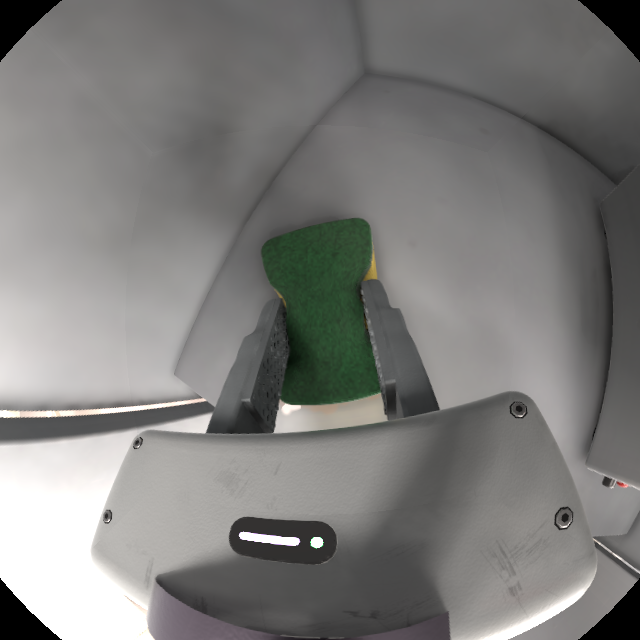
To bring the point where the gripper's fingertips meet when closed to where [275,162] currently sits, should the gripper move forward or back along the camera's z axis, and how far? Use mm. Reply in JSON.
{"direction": "forward", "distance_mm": 32}

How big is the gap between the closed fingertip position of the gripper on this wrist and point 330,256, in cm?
2.7

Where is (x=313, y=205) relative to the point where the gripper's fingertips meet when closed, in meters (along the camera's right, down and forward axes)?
(-0.008, -0.073, 0.028)

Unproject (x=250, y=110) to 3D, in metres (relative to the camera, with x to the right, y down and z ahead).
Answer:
(-0.048, -0.144, 0.123)

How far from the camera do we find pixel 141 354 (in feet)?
0.444

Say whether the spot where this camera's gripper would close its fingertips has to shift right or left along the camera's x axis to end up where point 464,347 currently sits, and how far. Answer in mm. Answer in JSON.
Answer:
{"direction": "right", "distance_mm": 86}

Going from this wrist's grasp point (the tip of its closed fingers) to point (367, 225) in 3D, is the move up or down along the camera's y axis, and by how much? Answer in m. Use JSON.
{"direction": "up", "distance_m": 0.038}

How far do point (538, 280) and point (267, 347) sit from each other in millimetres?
189

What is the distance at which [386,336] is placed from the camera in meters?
0.085

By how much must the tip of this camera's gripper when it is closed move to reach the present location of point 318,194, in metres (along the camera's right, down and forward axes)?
(-0.004, -0.083, 0.029)

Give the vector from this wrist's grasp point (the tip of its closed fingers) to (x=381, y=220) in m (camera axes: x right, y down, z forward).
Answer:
(0.040, -0.056, 0.015)

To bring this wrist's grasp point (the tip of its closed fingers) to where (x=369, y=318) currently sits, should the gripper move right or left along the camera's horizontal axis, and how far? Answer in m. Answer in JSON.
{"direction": "right", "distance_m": 0.017}

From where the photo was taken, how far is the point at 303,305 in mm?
126

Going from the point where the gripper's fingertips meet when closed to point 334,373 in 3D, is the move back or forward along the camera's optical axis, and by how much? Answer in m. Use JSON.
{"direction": "back", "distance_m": 0.029}

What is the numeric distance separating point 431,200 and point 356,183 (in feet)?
0.193

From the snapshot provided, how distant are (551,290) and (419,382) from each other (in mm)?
162

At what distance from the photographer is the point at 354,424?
140 millimetres

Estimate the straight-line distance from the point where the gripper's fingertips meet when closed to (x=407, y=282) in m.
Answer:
0.054

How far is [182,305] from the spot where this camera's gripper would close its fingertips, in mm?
102

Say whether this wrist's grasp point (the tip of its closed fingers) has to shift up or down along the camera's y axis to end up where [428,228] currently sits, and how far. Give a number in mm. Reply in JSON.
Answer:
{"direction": "up", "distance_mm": 50}
